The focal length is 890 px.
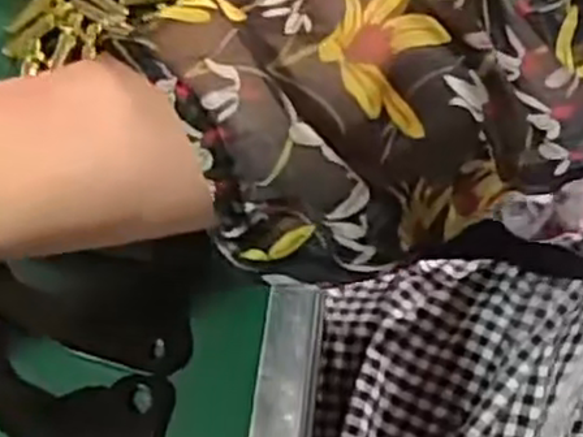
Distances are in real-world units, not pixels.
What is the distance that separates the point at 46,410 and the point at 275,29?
0.152 meters

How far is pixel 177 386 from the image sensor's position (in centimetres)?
32.0

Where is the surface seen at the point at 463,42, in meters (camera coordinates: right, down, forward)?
(0.055, -0.057, 0.279)

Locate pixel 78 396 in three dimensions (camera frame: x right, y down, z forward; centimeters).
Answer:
(-7.3, 6.1, 31.6)

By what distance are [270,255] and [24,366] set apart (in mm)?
101

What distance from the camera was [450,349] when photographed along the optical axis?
0.489 m

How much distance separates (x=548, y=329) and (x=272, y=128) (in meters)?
0.267

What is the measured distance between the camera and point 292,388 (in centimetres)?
31.9

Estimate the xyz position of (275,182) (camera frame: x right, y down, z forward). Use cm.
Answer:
(-0.4, -1.0, 25.5)

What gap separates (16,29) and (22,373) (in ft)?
0.533

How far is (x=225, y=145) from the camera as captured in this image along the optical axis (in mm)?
252

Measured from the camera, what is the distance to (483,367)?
480 millimetres

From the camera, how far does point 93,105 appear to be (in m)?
0.246

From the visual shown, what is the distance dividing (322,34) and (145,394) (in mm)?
140

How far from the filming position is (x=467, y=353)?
485 millimetres

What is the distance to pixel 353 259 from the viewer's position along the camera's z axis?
0.954ft

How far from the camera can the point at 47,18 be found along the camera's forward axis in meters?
0.402

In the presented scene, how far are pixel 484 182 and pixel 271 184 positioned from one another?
105 mm
